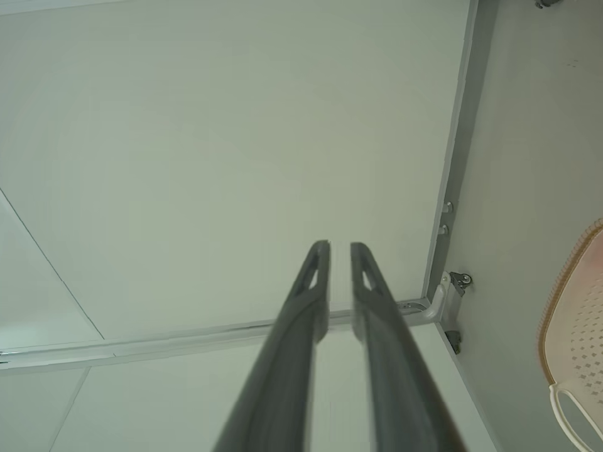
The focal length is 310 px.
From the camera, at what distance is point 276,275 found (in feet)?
3.341

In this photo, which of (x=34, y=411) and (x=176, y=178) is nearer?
(x=176, y=178)

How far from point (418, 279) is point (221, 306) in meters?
0.692

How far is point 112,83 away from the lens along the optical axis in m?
0.698

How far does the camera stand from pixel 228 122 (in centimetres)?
75.5

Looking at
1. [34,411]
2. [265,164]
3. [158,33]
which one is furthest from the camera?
[34,411]

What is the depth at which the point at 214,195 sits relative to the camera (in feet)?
2.805

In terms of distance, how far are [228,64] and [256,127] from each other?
0.146m

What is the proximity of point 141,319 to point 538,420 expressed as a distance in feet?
3.888

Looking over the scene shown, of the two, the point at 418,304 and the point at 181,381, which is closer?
the point at 181,381

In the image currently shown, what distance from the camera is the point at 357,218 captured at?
918mm

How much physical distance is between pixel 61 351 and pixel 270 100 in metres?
1.086

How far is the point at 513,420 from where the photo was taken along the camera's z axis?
74.3cm

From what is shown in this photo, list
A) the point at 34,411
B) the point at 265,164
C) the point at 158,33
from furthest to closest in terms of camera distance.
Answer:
the point at 34,411 > the point at 265,164 > the point at 158,33

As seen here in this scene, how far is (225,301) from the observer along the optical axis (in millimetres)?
1067

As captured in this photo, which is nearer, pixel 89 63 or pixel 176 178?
pixel 89 63

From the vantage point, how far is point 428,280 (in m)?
1.075

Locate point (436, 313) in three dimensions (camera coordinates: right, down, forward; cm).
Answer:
(43.7, 28.5, 96.4)

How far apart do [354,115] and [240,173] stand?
0.329m

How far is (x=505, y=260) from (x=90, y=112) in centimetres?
104.4

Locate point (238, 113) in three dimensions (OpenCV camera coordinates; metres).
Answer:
(-0.149, -0.267, 0.745)

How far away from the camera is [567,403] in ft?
1.765

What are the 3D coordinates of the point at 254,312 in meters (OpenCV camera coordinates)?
(-0.163, 0.308, 1.106)
